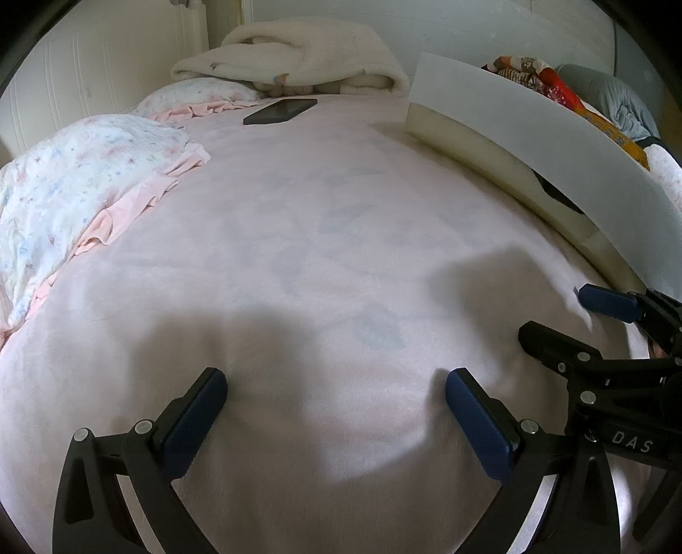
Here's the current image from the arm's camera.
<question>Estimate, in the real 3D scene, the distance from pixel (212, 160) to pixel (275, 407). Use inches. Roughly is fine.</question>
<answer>Around 11 in.</answer>
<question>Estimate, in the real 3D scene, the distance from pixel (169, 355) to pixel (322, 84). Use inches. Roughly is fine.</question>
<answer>Around 26 in.</answer>
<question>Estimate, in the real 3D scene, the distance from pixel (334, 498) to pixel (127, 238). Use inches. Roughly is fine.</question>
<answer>Around 9 in.</answer>
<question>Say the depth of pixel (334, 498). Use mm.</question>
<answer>The depth is 72 mm.</answer>
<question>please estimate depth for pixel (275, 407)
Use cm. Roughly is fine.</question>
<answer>10 cm from the camera.</answer>
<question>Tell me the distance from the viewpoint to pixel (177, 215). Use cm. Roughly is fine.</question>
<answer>Depth: 18 cm.</answer>
